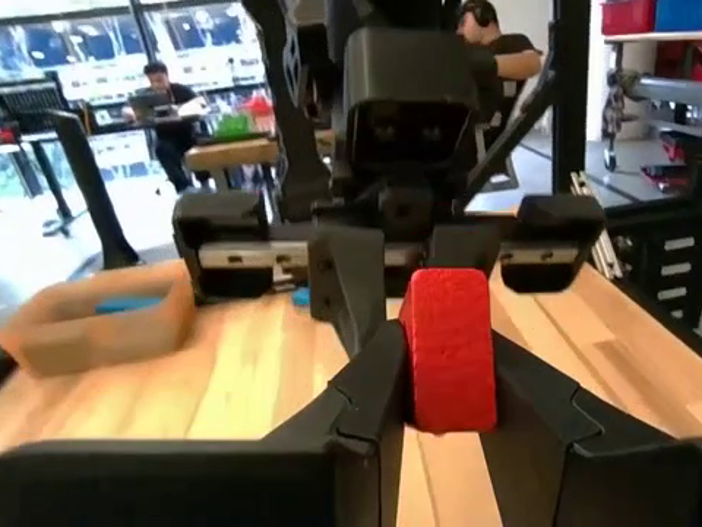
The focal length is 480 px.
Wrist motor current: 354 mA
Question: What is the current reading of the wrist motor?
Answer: The wrist motor current is 354 mA.

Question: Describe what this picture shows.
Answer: A robot's wrist camera looks over a wooden work table in a workshop, with black robot parts and a red block up close, a tan box on the left and two people in the background.

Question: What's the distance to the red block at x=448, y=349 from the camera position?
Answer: About 8.3 cm.

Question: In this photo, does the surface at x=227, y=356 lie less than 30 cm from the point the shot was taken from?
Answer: no

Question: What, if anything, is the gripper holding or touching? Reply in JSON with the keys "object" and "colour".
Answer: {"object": "block", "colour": "red"}

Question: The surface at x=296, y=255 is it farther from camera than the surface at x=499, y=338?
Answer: yes

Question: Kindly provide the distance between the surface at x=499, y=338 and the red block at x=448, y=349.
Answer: The distance is about 1.7 cm.

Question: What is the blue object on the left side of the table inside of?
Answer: A shallow tan box

